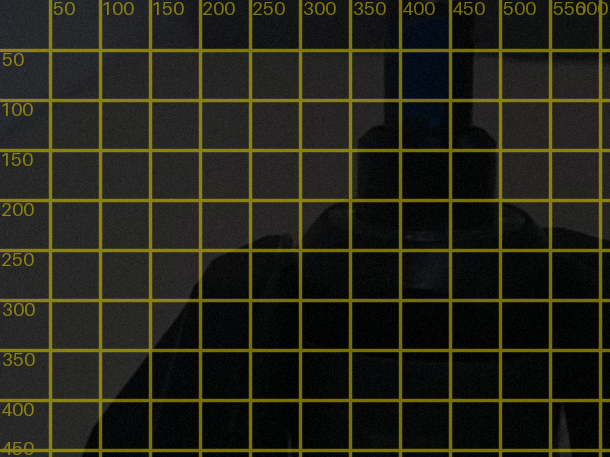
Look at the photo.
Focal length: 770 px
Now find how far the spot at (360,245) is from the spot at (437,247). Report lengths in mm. 9 millimetres.
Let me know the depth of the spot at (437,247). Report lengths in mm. 81 millimetres.
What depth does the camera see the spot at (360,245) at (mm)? 85 millimetres.
